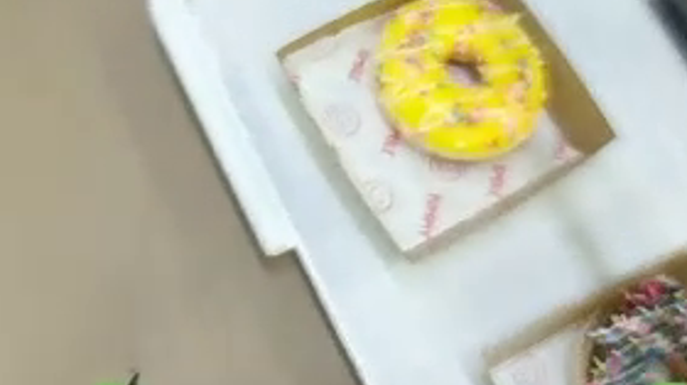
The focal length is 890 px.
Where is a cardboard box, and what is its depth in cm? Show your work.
Position in the image: (383, 167)
Edge pixels: (339, 164), (546, 33)
Span in the image = sqrt((546 - 339)^2 + (164 - 33)^2) = 245 px
Real span: about 13.9 cm
Depth = focal length * real span / span in the image = 890 * 13.9 / 245 = 50.5 cm
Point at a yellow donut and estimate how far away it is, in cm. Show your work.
Position in the image: (460, 69)
Edge pixels: (379, 76), (545, 76)
Span in the image = 545 - 379 = 166 px
Real span: about 9.2 cm
Depth = focal length * real span / span in the image = 890 * 9.2 / 166 = 49.3 cm
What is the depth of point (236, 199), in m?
0.449
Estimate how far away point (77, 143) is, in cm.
44.3
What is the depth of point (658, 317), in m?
0.427
